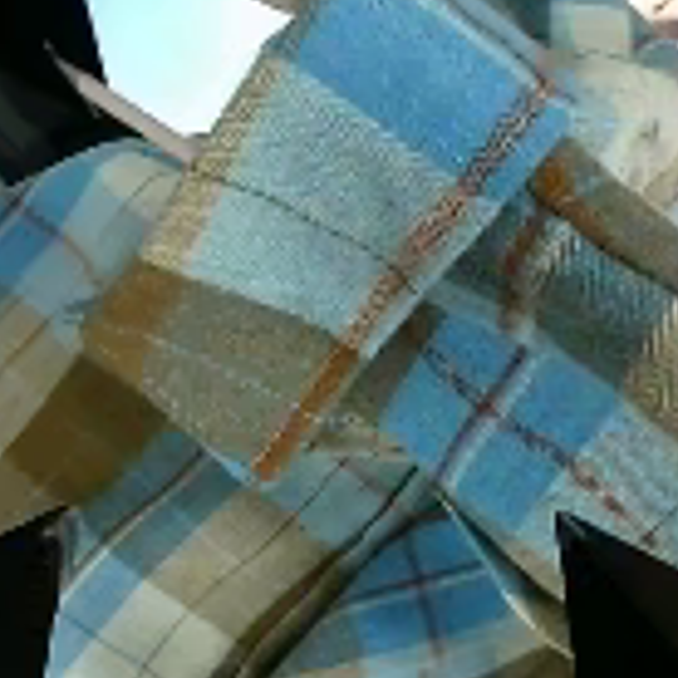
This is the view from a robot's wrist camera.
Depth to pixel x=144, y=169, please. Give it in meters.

0.492 m

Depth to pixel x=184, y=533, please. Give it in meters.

0.478 m

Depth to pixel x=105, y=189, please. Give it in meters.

0.495 m

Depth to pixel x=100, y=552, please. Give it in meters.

0.482 m

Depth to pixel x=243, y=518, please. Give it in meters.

0.475 m

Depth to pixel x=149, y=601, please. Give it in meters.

0.478 m

